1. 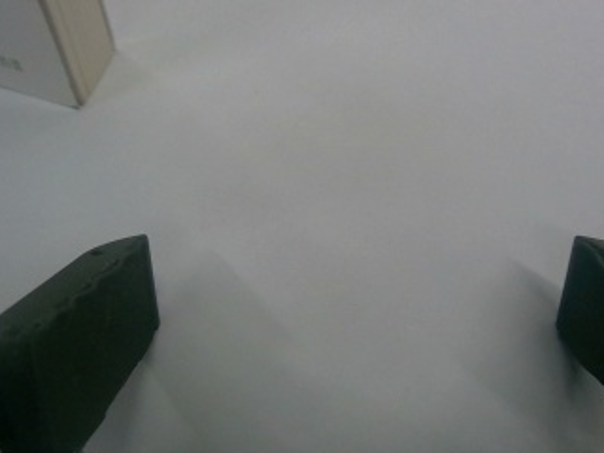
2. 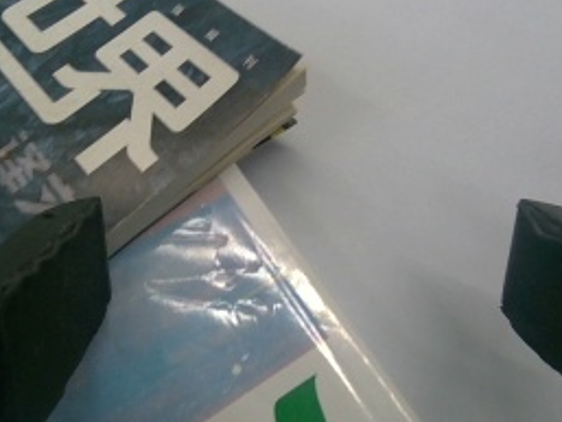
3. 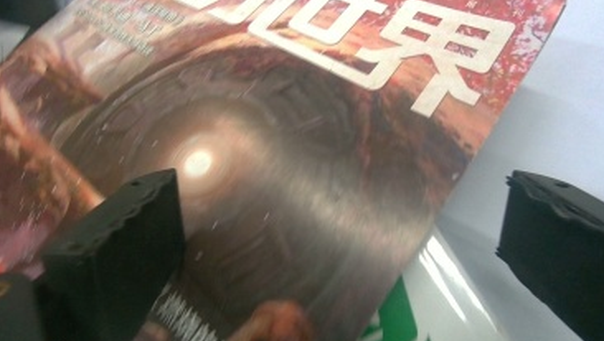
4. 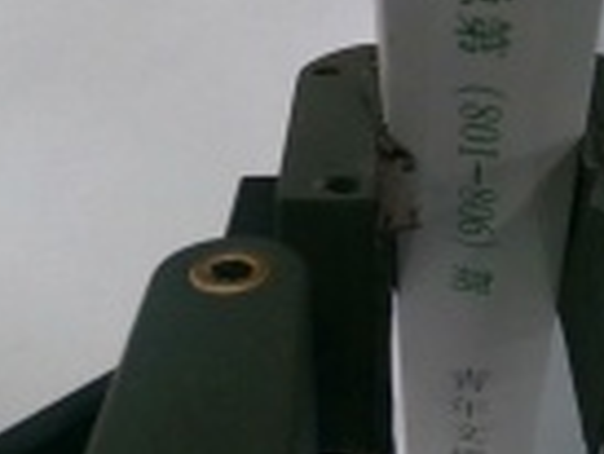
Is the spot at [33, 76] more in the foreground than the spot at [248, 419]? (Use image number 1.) No.
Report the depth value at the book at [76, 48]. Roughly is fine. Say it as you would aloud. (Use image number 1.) One hundred seventeen millimetres.
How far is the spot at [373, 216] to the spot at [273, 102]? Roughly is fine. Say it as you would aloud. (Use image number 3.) Forty-nine millimetres.
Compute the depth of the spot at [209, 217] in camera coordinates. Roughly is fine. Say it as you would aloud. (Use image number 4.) Two hundred eighteen millimetres.
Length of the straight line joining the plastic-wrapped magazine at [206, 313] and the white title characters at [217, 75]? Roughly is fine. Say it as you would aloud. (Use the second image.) Sixty millimetres.
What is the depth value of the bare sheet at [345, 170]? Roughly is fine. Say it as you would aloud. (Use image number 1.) One hundred twelve millimetres.
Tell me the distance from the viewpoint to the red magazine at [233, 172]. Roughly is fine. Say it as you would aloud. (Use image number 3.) One hundred seven millimetres.
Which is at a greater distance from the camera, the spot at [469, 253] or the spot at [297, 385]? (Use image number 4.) The spot at [469, 253].
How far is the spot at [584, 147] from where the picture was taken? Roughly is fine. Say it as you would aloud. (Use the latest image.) Eighty-eight millimetres.
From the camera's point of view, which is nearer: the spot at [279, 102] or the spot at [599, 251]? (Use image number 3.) The spot at [599, 251].
